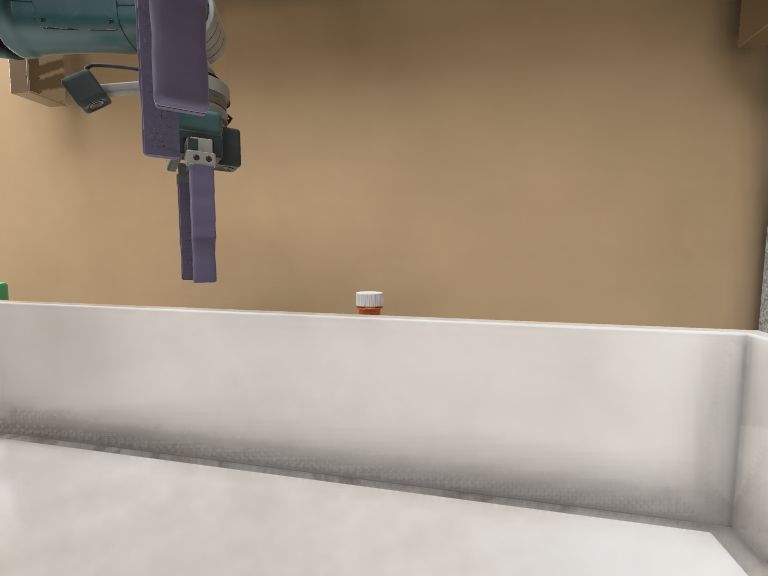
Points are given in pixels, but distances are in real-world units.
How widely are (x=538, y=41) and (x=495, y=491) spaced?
0.654 meters

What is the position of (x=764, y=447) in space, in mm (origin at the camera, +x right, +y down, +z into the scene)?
(224, 94, 236)

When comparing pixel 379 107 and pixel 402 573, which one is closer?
pixel 402 573

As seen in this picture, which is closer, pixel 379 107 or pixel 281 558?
pixel 281 558

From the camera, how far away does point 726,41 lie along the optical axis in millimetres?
579

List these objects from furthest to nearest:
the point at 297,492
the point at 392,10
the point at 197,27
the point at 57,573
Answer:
the point at 392,10
the point at 297,492
the point at 57,573
the point at 197,27

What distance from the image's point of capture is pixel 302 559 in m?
0.218

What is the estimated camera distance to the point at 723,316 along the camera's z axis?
60.8 cm

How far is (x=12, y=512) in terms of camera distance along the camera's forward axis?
0.255 m

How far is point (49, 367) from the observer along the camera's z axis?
373 mm

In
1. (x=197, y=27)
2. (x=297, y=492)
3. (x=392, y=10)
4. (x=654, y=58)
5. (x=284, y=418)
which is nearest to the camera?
(x=197, y=27)

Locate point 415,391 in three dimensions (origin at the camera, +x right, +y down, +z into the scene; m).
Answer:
(0.024, 0.078, 0.301)

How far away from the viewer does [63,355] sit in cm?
36.8

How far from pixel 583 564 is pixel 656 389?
121mm

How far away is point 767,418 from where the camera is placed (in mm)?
234

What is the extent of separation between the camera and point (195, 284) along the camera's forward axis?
0.795m

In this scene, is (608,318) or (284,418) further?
(608,318)

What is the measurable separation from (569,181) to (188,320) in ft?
1.914

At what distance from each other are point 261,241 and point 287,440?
0.504 metres

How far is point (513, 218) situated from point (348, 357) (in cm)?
45.7

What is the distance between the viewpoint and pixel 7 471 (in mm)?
303

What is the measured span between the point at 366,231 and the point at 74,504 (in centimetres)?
54.0

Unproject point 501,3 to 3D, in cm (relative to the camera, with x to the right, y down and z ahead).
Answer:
(18.7, -45.3, 63.8)
